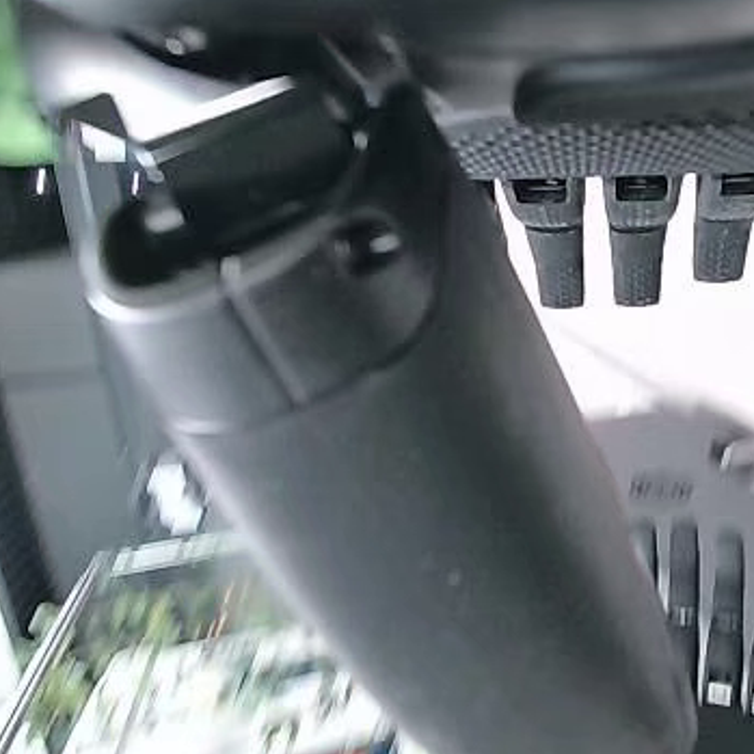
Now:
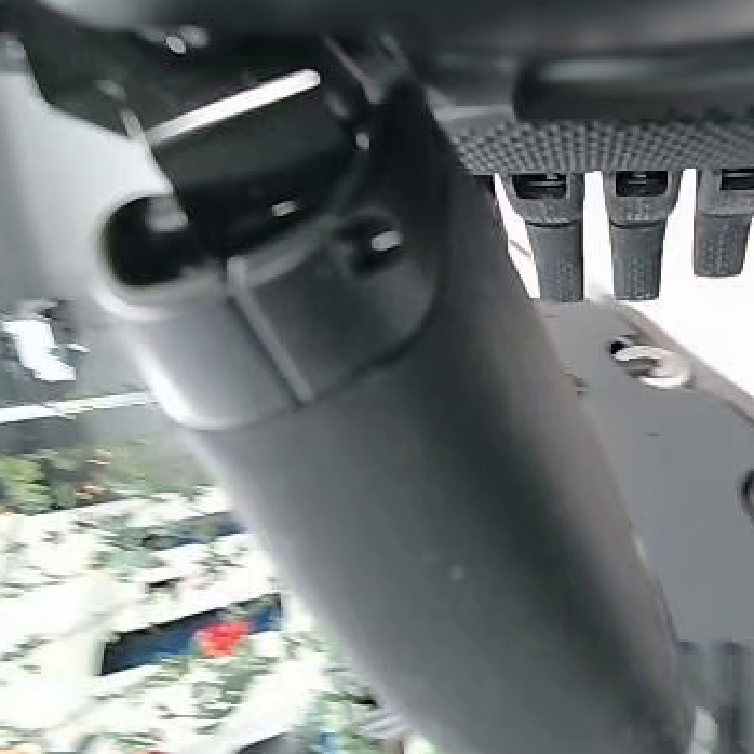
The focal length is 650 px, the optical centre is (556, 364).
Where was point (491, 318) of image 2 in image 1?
on the gripper
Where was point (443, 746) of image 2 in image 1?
on the gripper
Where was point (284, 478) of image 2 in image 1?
on the gripper
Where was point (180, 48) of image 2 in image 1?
on the gripper
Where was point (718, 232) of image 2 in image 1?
on the gripper
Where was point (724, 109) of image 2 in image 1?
on the gripper
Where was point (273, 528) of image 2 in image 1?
on the gripper
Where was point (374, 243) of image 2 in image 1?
on the gripper
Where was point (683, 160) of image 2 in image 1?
on the gripper
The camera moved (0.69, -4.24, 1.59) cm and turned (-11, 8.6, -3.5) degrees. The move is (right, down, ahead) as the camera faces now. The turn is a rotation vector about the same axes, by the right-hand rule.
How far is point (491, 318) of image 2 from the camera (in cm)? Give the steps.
Match in image 1: it moves with the camera, so can't triangulate
Estimated depth ≈ 6.9 cm
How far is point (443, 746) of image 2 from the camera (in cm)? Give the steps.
Match in image 1: it moves with the camera, so can't triangulate
Estimated depth ≈ 9.1 cm
